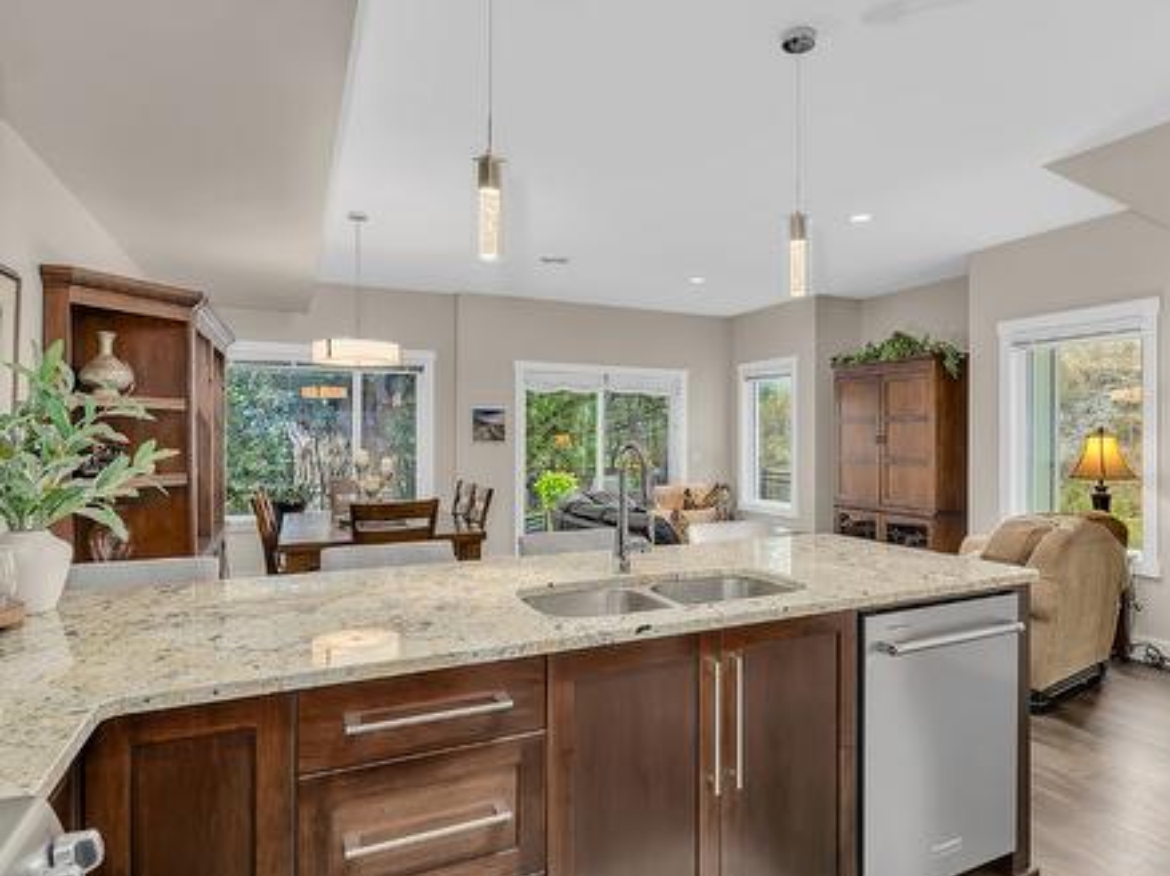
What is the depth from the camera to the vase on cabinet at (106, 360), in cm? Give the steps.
Opposite edges: (107, 330), (107, 394)
Real size across the line of sight ≈ 26.1 cm
Size in pixels = 394 − 330 = 64 px
Focal length ≈ 760 px
Distance from the camera = focal length × real size ÷ size in pixels = 760 × 26.1 ÷ 64 = 309.9 cm
